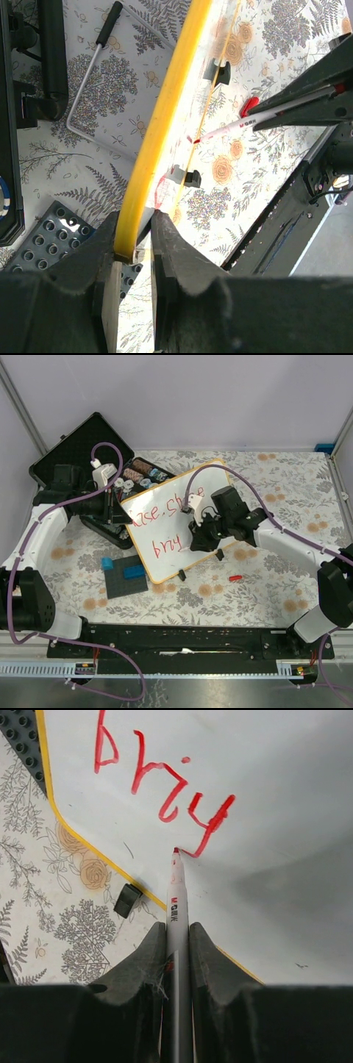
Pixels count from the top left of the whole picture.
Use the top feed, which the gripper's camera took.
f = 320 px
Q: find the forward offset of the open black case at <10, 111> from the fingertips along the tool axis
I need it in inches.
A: 4.3 in
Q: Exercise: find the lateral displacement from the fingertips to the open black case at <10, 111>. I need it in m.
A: left: 0.098 m
